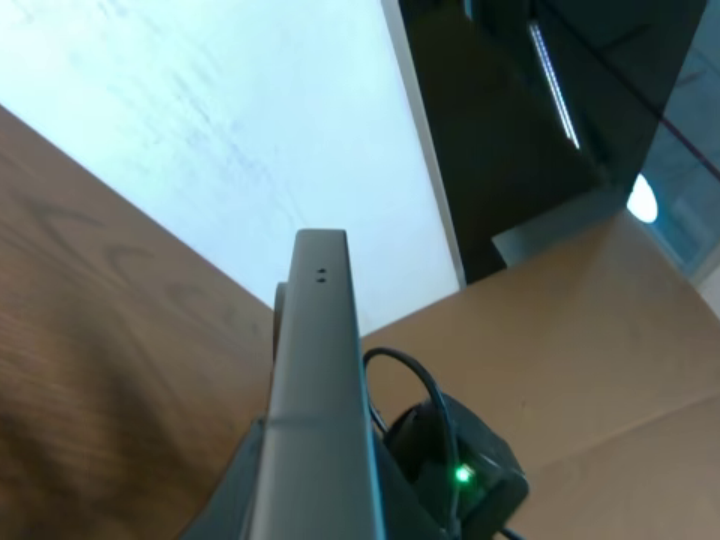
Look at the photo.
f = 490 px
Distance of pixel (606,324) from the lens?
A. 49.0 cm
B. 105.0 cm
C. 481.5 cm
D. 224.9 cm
B
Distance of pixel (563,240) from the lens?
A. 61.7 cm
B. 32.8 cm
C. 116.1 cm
C
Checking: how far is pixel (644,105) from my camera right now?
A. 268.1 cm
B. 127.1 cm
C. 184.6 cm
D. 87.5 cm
D
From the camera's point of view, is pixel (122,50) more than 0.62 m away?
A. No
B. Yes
A
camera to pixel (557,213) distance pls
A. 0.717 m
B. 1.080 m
B
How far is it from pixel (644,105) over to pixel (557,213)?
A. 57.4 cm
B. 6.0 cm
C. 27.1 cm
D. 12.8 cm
C
